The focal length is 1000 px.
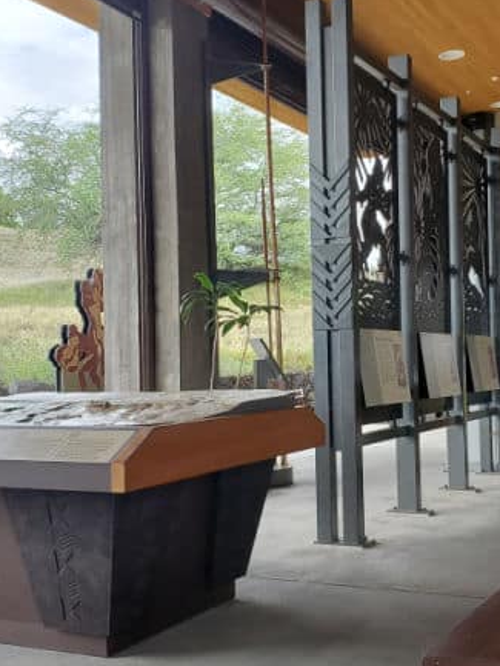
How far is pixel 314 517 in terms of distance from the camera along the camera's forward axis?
228 inches

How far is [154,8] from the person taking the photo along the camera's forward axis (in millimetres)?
6966

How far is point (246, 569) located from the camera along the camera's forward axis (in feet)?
13.0

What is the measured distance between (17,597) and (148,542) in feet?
1.56

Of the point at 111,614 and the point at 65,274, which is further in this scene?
the point at 65,274

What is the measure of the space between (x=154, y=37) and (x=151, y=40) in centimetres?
3

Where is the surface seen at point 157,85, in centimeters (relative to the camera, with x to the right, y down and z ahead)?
(-63, -172, 703)

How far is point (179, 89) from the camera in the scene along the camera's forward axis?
7.03 m

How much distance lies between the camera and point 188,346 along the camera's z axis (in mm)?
7056

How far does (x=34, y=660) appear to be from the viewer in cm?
316

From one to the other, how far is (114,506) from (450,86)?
983cm

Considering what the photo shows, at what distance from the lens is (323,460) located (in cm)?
506

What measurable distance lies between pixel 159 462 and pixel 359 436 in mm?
2299

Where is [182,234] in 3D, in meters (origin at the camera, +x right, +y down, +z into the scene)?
(-0.46, -0.68, 7.01)

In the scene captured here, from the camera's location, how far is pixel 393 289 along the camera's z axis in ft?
19.1

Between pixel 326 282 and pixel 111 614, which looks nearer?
pixel 111 614

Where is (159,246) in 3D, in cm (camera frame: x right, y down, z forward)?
(-63, -60, 705)

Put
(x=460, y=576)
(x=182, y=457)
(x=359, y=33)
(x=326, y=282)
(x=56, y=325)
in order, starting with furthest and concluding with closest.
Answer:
(x=359, y=33)
(x=56, y=325)
(x=326, y=282)
(x=460, y=576)
(x=182, y=457)

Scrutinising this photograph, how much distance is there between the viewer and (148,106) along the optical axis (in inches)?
277

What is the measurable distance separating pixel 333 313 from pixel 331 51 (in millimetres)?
1361

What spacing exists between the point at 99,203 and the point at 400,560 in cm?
358

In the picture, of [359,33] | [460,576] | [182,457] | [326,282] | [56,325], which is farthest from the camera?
[359,33]

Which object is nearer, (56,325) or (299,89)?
(56,325)
